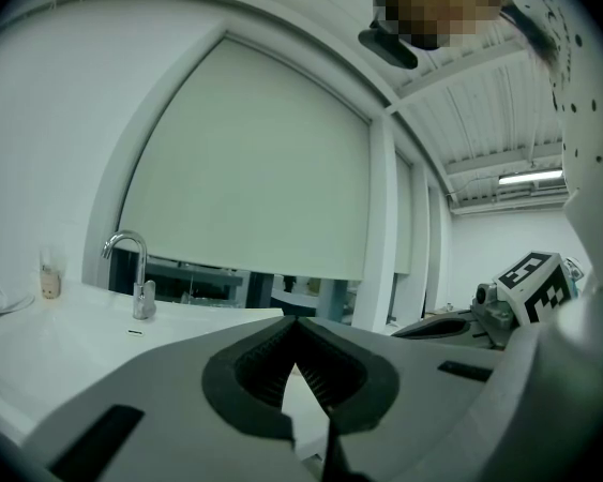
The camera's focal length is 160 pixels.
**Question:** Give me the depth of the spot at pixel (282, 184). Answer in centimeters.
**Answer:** 86.7 centimeters from the camera.

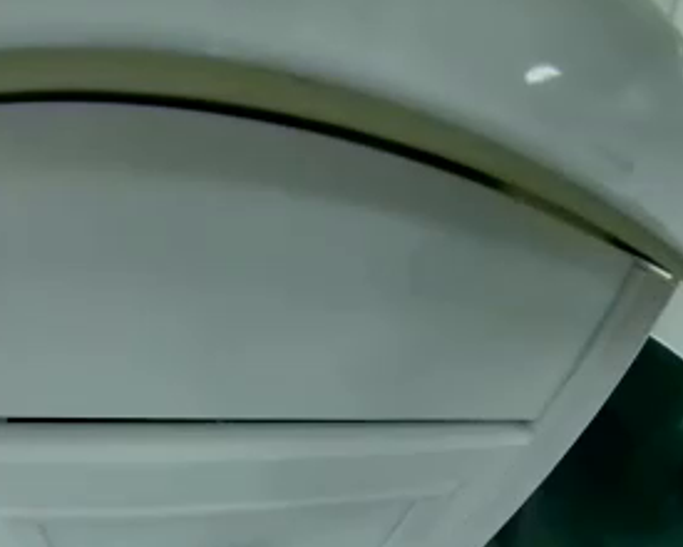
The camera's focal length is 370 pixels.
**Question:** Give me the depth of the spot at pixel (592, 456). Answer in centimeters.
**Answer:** 51.3 centimeters from the camera.

